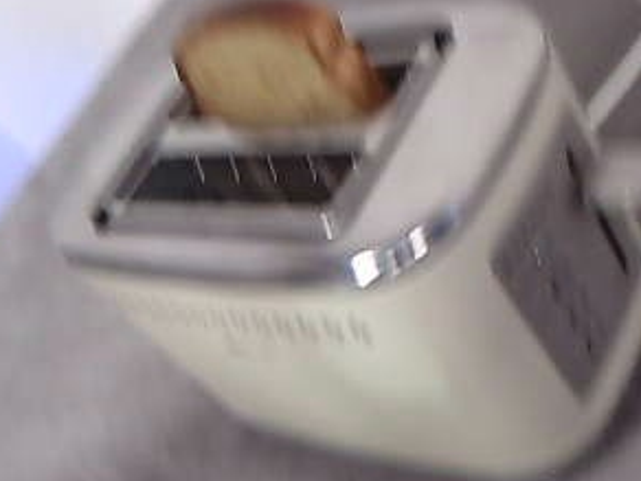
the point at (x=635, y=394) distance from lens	484 millimeters
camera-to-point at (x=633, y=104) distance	624 millimeters
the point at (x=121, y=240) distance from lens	463 millimeters
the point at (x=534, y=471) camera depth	456 millimeters
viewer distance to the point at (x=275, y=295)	396 millimeters
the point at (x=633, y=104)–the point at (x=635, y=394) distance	215 millimeters
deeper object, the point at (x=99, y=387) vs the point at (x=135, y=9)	The point at (x=135, y=9)
